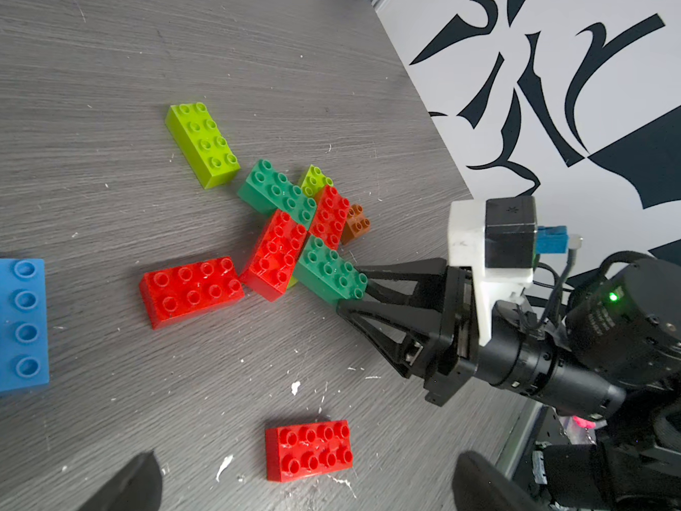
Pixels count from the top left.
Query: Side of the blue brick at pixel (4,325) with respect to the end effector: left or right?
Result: Left!
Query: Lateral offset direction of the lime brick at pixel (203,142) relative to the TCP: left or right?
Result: Hmm, left.
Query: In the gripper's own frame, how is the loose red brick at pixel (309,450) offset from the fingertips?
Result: Move 6 mm to the right, 122 mm down and 103 mm forward.
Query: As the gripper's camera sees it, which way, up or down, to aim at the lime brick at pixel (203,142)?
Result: Go up.
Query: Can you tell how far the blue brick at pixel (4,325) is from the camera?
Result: It's 168 mm away.
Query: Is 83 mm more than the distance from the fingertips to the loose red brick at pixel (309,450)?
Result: no
